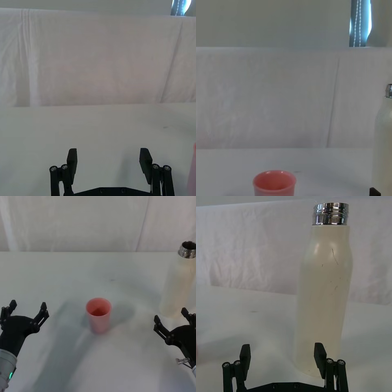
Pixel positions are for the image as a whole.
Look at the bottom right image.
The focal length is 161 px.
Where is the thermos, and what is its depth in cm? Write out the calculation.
Position in the image: (323, 294)
Edges: (298, 284), (348, 292)
Span in pixels = sqrt((348 - 298)**2 + (292 - 284)**2) = 51 px
Physical span ~ 5.9 cm
Depth = focal length * physical span / span in pixels = 161 * 5.9 / 51 = 18.6 cm
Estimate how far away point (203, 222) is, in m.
0.649
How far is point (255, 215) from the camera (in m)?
0.575
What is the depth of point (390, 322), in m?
0.382
